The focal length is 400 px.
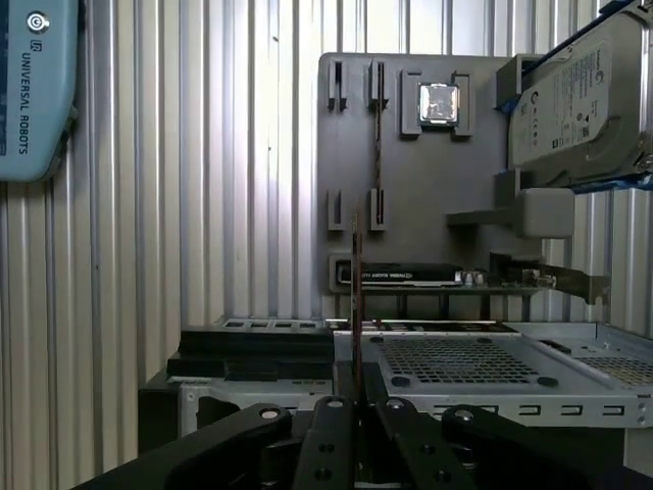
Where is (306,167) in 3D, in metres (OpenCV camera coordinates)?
(-0.019, -0.074, 0.362)

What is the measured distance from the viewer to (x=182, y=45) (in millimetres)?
354

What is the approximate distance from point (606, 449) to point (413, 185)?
0.231 meters

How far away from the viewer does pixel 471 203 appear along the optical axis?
1.186 feet

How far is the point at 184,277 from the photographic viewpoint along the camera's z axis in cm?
36.2

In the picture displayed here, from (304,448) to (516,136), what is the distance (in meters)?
0.332

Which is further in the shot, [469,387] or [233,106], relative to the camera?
[233,106]

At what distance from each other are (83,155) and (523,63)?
383mm

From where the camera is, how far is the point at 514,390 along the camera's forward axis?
0.683ft

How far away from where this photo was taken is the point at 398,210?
1.175 ft

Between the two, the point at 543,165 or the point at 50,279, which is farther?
the point at 50,279

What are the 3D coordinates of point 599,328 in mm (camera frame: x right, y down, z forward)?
(251, 72, 368)

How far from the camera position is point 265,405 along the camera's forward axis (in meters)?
0.110

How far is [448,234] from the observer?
0.362 metres

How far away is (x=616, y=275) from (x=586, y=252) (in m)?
0.038

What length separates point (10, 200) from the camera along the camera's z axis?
35.2 centimetres

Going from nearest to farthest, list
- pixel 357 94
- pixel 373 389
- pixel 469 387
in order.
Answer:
pixel 373 389
pixel 469 387
pixel 357 94
